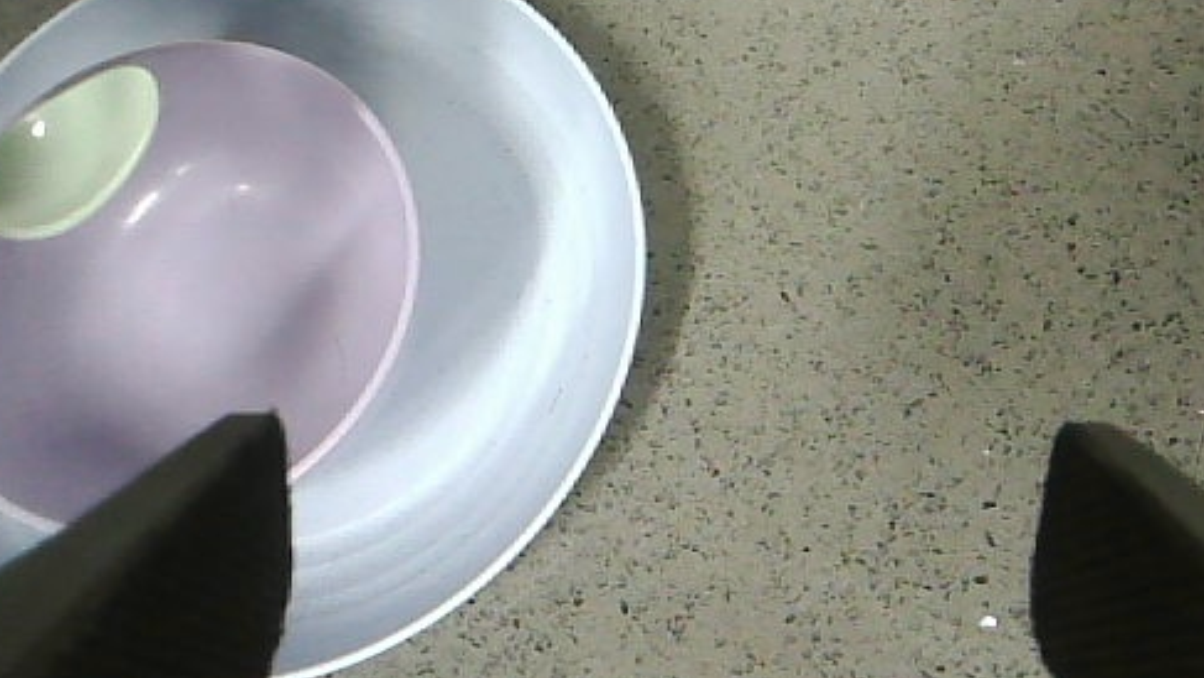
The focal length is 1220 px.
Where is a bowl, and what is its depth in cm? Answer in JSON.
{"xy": [238, 283], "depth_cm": 37.1}
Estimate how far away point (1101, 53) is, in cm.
39.3
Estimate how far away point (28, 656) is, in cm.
7.5
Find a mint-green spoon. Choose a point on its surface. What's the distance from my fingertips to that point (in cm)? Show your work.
Where the fingertips would meet: at (677, 504), depth ≈ 12.0 cm
Mint-green spoon: at (67, 154), depth ≈ 29.8 cm
Ahead = object depth − fingertip depth = 29.8 − 12.0 = 17.8 cm
Right of the fingertips ≈ -14.8 cm
Down from the fingertips ≈ -4.1 cm
Straight-line distance = √(ahead² + right² + down²) = √(17.8² + (-14.8)² + (-4.1)²) = 23.5 cm
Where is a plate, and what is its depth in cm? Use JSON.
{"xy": [480, 431], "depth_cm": 35.1}
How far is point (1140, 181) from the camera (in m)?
0.376
